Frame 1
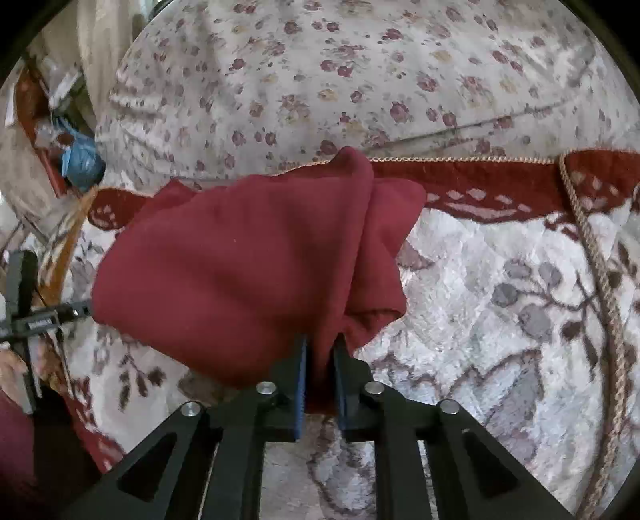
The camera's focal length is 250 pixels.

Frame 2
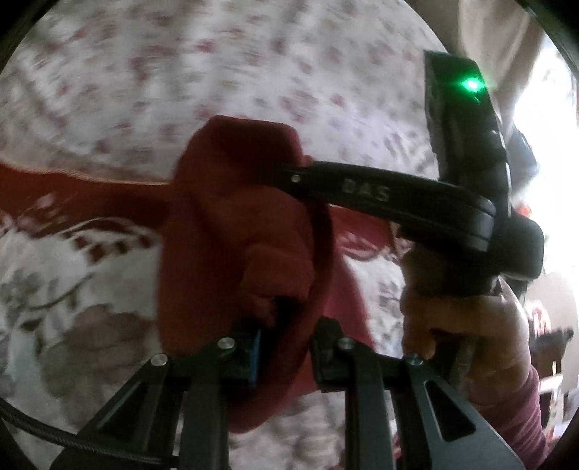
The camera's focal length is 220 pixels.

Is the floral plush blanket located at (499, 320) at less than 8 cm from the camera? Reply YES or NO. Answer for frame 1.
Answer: NO
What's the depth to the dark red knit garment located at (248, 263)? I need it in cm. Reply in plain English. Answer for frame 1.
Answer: It's about 14.5 cm away.
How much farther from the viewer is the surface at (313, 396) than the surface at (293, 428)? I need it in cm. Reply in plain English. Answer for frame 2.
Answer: About 3.0 cm.
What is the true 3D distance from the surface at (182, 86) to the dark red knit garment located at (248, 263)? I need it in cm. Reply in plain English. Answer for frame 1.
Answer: Roughly 50.7 cm in a straight line.
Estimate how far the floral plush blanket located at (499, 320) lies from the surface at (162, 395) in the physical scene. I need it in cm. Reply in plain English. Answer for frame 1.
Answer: Close to 25.1 cm.
